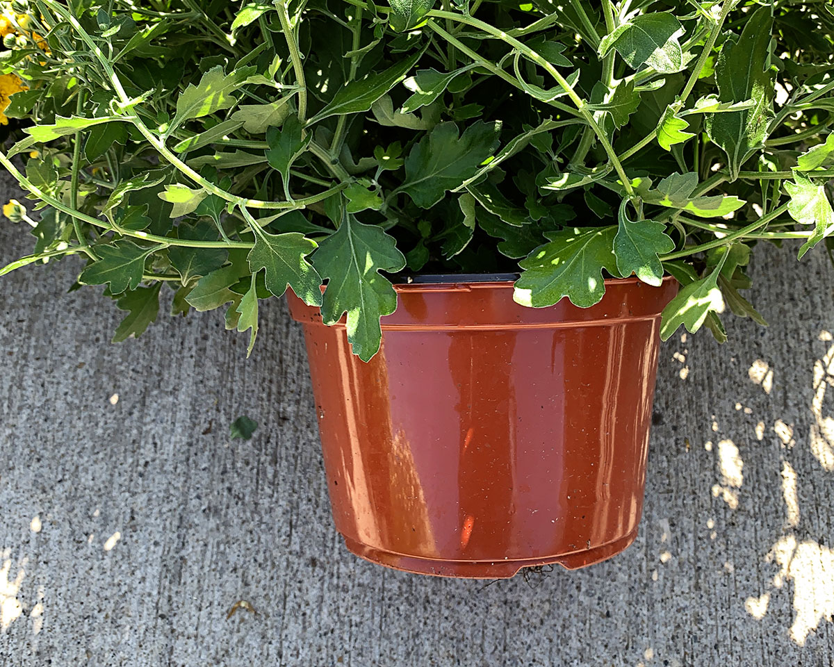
(1) Depth reading at the pale green leaf at x=743, y=87? Measure in m. Round it.
Solution: 0.50
(2) Checking: how far is the point at x=265, y=262 from my camera right now? Measure in m. Round it.
Solution: 0.52
(3) If I drew a straight line from the plastic nursery pot at x=491, y=426 to the point at x=280, y=406, how long would it be? Measure in m. Round it.
Solution: 0.25
(4) Pick the nearer of the point at x=188, y=109 and the plastic nursery pot at x=491, y=426.
Solution: point at x=188, y=109
(5) What's the depth of the pot base in this frame? Measure in m. Round it.
Solution: 0.61
(6) Work out how much farther the point at x=280, y=406 lies from the camera than the point at x=399, y=552 does. Measure in m. Round it.
Solution: 0.17
(7) Next, the distance between the pale green leaf at x=743, y=87 and the pot base at x=487, y=566. Measure in m. Round it.
Solution: 0.28
